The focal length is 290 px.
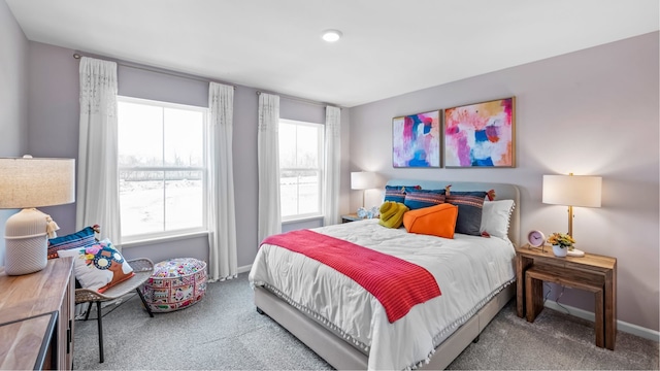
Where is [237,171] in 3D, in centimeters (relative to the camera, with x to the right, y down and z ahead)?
(-118, -18, 368)

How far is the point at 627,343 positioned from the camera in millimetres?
2250

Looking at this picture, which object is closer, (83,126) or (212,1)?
(212,1)

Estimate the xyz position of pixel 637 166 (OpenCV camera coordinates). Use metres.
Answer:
(2.52, -0.16, 2.36)

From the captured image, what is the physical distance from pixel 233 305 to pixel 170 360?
84 centimetres

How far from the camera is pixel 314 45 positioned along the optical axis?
8.36 feet

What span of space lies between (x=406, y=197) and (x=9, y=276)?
10.7 ft

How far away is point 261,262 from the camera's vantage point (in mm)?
2611

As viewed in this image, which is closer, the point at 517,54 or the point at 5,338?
the point at 5,338

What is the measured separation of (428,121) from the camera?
3762 millimetres

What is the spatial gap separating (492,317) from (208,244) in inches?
120

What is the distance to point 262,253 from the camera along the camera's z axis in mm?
2633

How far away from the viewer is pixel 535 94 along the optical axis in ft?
9.47

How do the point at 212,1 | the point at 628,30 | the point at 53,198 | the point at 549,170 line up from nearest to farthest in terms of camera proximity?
the point at 53,198 → the point at 212,1 → the point at 628,30 → the point at 549,170

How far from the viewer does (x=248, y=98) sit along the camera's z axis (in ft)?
12.2

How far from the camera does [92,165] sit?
2676 millimetres

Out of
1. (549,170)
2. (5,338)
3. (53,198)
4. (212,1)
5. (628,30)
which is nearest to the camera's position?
(5,338)

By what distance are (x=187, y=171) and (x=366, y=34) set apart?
248 centimetres

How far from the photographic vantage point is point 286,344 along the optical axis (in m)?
2.21

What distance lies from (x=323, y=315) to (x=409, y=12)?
7.14 feet

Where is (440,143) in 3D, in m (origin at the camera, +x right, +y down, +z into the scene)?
(1.40, -0.53, 3.65)

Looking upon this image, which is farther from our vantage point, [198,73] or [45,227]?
[198,73]

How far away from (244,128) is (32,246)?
2.47m
